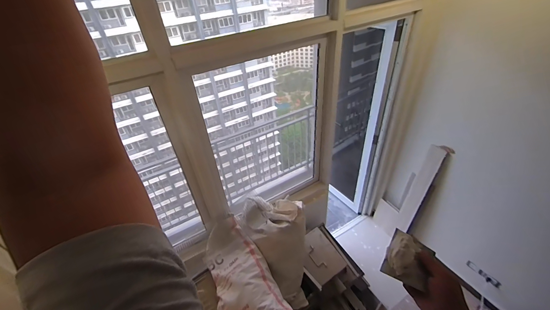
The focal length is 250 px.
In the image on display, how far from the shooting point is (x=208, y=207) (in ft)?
4.919

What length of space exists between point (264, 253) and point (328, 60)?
1205mm

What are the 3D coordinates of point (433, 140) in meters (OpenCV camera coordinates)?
(1.200, -0.110, 1.864)

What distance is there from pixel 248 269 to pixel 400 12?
6.434 feet

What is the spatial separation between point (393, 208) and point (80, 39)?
2577 mm

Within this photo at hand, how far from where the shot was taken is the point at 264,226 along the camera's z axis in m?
1.546

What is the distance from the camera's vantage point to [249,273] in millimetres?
1382

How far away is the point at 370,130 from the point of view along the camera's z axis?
2209 mm

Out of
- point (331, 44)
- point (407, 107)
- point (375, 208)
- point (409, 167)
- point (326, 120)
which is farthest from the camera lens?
point (375, 208)

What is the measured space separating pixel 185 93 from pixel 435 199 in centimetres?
205.1

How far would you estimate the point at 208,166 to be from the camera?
1352 millimetres

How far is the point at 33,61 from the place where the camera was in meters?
0.184

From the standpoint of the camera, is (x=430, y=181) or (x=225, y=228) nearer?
(x=225, y=228)

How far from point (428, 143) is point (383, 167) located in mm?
506

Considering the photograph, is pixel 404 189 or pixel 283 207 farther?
pixel 404 189

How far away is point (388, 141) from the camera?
2194 mm

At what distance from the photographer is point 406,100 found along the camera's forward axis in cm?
194.9

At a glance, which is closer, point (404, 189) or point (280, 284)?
point (280, 284)

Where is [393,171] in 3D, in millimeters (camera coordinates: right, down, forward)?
(1111, 153, 2314)

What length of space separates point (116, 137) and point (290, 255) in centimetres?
145.9

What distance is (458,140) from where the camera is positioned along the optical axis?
1.686 meters

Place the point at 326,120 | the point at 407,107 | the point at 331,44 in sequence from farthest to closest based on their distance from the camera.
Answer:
the point at 407,107
the point at 326,120
the point at 331,44

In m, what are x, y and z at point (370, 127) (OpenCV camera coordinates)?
(0.859, -0.243, 2.215)
